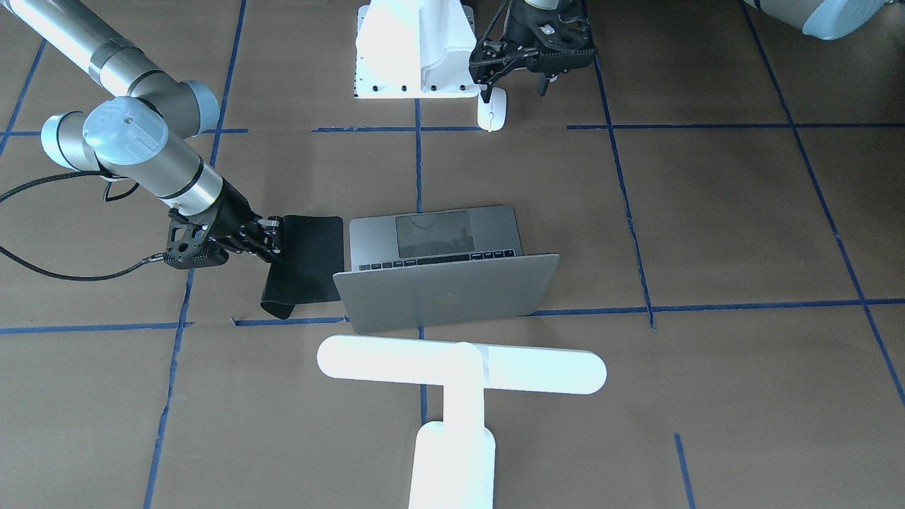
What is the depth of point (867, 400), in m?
0.81
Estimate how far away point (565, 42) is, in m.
0.58
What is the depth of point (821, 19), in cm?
70.2
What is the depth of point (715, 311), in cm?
86.1
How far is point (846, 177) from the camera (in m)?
1.00
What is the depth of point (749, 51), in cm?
113.2
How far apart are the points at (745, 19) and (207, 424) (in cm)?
143.6
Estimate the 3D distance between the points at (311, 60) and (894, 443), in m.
1.28
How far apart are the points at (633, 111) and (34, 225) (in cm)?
117.7
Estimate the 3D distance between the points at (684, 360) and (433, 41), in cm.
76.6
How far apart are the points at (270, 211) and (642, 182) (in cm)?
72.1
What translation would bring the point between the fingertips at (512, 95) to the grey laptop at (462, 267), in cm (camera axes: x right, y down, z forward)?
-7.8, 26.3, -9.6
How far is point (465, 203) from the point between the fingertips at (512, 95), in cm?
24.0
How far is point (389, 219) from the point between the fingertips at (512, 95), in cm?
31.3
